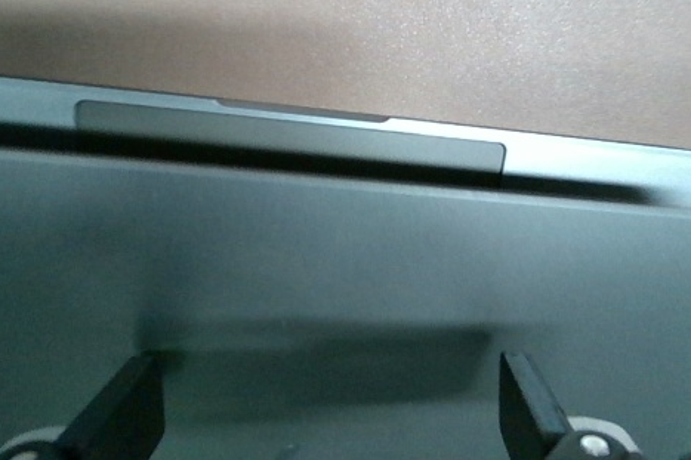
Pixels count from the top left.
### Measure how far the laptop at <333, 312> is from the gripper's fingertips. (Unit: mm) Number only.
22

